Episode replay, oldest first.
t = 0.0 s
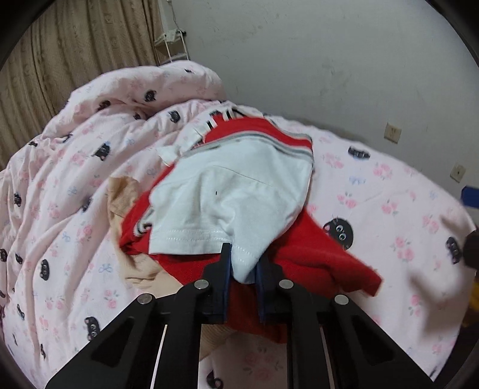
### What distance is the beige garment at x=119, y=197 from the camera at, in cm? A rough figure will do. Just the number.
21

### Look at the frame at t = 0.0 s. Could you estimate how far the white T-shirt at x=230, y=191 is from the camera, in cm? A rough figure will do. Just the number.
13

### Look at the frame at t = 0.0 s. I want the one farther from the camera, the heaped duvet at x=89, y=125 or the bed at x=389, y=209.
heaped duvet

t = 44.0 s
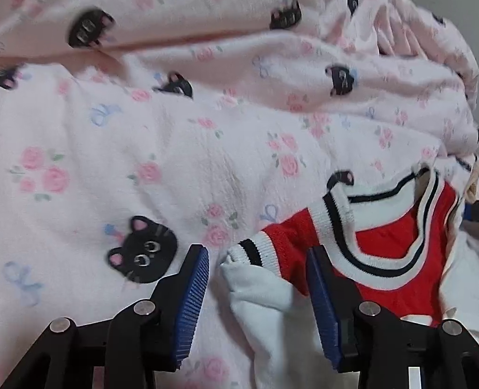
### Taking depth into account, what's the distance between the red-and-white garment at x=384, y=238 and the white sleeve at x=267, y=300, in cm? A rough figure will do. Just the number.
10

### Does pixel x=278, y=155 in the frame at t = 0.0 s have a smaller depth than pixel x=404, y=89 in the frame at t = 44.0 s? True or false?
true

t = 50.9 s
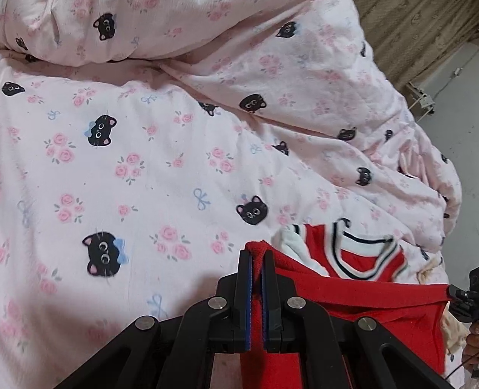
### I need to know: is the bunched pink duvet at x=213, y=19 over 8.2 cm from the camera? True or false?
true

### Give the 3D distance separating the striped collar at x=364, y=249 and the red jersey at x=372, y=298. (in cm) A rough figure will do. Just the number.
13

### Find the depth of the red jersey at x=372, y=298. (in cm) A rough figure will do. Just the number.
14

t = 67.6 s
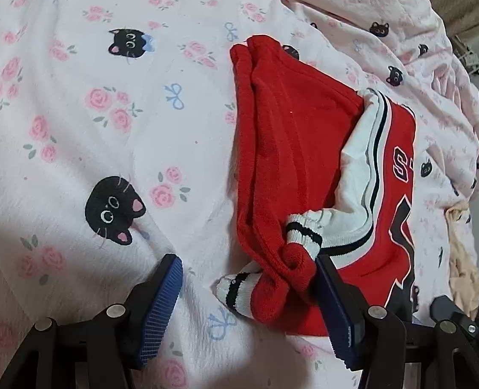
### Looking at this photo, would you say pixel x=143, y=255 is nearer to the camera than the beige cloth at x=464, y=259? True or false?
true

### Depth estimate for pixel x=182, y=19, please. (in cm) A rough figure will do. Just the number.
18

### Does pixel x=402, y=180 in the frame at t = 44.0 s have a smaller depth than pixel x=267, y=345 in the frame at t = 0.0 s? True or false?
false

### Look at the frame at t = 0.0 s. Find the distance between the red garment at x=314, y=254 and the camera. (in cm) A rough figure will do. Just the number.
11

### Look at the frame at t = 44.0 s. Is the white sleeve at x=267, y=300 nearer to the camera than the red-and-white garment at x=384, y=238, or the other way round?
white sleeve

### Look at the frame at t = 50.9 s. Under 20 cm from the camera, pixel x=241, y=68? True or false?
false

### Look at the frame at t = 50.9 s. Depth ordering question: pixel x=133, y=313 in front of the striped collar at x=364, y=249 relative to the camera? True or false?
true

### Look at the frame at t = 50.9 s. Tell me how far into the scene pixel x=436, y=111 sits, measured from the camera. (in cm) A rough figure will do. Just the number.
130

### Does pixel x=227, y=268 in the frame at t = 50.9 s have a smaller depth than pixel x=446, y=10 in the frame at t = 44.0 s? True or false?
true

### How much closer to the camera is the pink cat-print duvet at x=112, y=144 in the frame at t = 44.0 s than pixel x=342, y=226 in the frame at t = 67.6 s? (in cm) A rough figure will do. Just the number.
2

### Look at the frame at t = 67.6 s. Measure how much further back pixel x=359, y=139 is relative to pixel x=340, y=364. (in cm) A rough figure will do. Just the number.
7

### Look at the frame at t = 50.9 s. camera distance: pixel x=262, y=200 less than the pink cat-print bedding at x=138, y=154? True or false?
false

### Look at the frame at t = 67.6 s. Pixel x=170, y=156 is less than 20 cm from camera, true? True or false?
true

